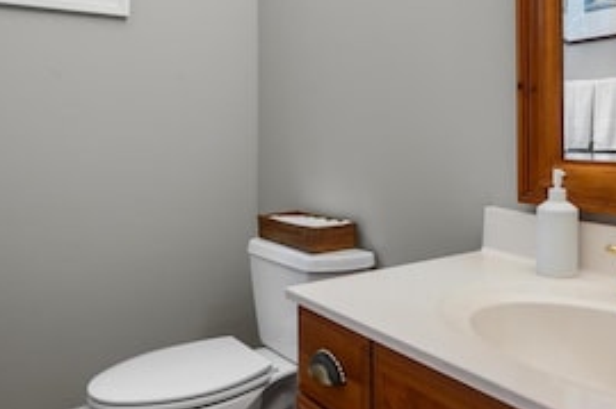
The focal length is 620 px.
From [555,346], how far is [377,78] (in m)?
0.90

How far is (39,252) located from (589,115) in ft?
5.30

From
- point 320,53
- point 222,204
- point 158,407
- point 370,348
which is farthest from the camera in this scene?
point 222,204

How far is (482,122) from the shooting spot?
54.0 inches

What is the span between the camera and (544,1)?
1.17 m

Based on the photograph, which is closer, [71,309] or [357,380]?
[357,380]

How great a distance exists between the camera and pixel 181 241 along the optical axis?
220 cm

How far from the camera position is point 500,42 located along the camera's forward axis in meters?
1.30

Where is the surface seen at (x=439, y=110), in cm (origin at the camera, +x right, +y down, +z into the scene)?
(33, -24, 149)

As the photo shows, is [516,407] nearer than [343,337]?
Yes

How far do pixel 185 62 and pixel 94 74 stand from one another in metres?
0.31

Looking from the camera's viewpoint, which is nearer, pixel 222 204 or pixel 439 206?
pixel 439 206

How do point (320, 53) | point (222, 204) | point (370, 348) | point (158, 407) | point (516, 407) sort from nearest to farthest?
point (516, 407) → point (370, 348) → point (158, 407) → point (320, 53) → point (222, 204)

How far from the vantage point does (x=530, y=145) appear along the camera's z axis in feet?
4.05

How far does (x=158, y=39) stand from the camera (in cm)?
206

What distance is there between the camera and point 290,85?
6.79 ft

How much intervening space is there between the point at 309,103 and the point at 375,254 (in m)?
0.55

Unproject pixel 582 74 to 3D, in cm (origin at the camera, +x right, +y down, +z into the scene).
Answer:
(54, -26, 115)

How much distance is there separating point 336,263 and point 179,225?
0.73 metres

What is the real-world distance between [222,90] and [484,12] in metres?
1.13

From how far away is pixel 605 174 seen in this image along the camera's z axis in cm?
111

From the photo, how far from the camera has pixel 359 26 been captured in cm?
173

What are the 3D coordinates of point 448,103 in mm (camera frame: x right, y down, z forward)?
(345, -249, 1459)
